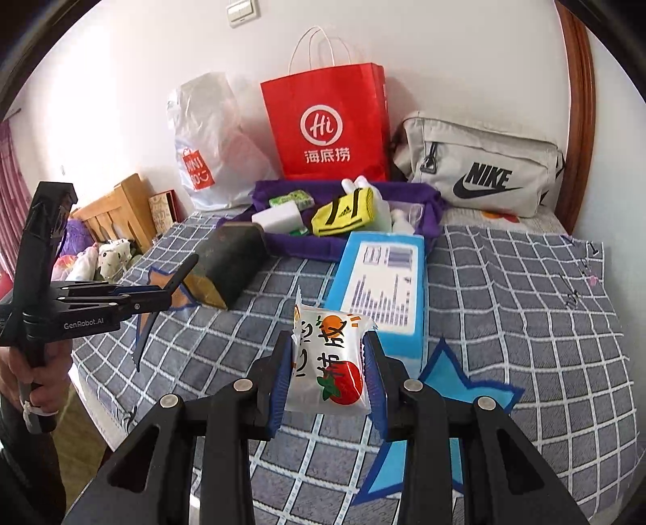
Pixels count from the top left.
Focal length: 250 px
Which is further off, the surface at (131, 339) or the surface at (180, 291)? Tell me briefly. The surface at (180, 291) is further away.
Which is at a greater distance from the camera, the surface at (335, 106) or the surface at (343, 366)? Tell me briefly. The more distant is the surface at (335, 106).
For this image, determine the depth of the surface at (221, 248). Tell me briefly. It's roughly 310 millimetres from the lens.
